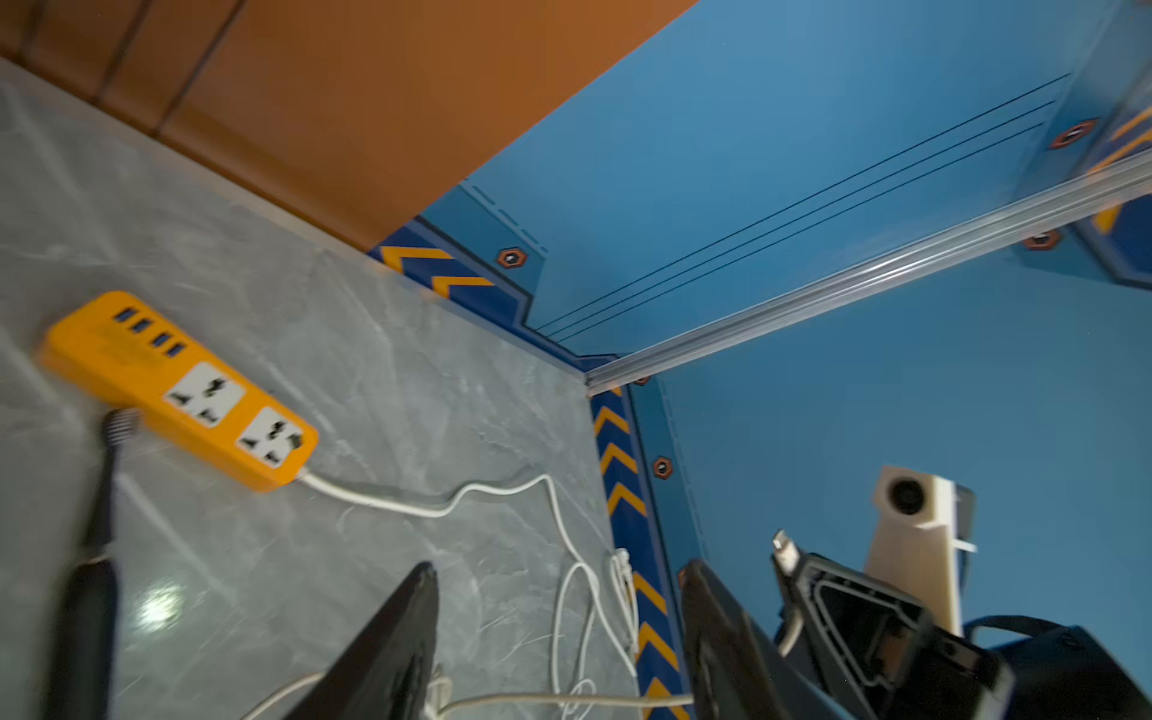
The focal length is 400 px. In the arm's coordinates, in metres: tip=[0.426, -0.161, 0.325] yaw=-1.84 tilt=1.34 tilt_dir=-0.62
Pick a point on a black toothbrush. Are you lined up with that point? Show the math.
Black toothbrush: at (86, 623)
Going straight down, the gripper lands at: (118, 652)
Gap right in the picture ≈ -0.024 m
Gap up in the picture ≈ 0.009 m
Picture right, in the arm's axes = (cos(yaw), sin(yaw)) = (cos(-1.84), sin(-1.84)) = (-0.266, -0.964)
Picture up, in the arm's axes = (-sin(yaw), cos(yaw)) = (0.964, -0.266)
Move = gap right × picture right + gap up × picture up = -0.024 × (-0.266, -0.964) + 0.009 × (0.964, -0.266) = (0.015, 0.021) m
New position = tip + move = (0.426, -0.161) + (0.015, 0.021) = (0.441, -0.140) m
Length of the move = √(0.015² + 0.021²) = 0.026 m
Lined up (within 0.02 m)? 0.026 ≥ 0.02, so no
